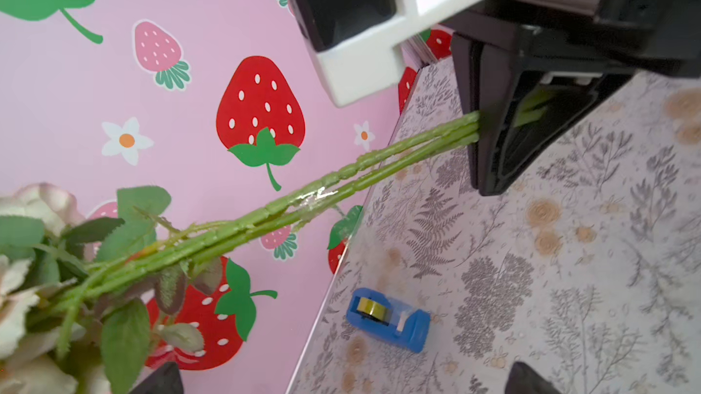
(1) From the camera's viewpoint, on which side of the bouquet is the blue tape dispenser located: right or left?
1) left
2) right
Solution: 2
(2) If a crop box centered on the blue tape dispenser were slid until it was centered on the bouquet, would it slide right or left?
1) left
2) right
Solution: 1
